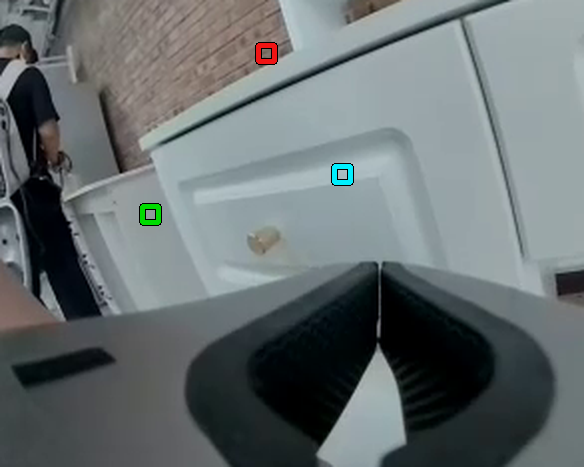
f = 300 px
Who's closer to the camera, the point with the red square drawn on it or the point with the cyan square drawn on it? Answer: the point with the cyan square drawn on it
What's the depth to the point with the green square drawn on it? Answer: 95.3 centimeters
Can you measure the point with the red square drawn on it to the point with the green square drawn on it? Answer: 66.0 centimeters
